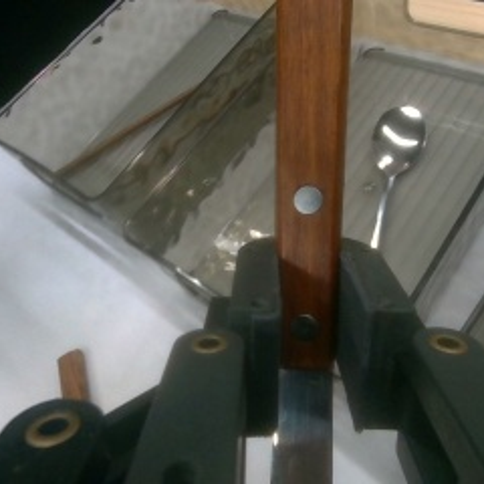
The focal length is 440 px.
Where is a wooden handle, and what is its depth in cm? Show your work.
Position in the image: (315, 21)
Endpoints: (277, 184), (341, 184)
Size in pixels = 341 - 277 = 64 px
Actual size ≈ 1.2 cm
Distance from the camera = focal length * actual size / size in pixels = 440 * 1.2 / 64 = 8.2 cm
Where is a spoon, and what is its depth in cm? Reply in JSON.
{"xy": [400, 128], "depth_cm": 29.5}
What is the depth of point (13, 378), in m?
0.309
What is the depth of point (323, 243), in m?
0.084
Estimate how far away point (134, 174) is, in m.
0.273
